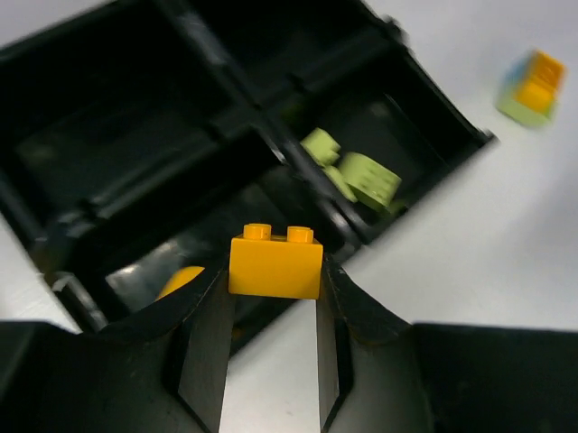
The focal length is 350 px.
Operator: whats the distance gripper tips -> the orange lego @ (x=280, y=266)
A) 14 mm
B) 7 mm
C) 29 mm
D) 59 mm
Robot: C
